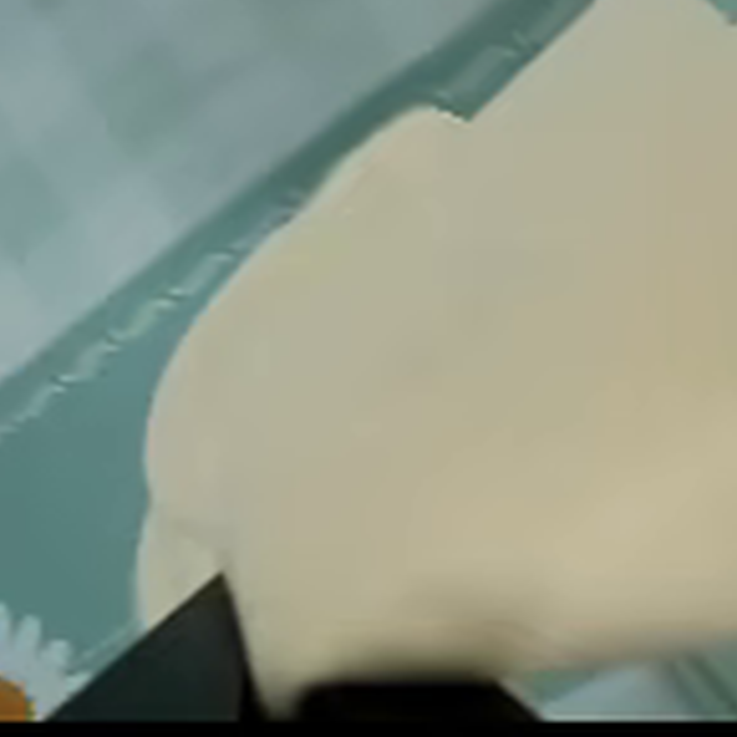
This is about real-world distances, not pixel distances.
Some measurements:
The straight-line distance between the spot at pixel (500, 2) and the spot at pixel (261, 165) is 122 mm.
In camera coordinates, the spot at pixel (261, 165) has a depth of 512 mm.
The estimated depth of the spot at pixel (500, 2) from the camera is 474 mm.
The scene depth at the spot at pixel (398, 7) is 486 mm.
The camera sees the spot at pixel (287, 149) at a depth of 508 mm.
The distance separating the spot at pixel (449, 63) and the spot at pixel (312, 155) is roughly 70 mm.
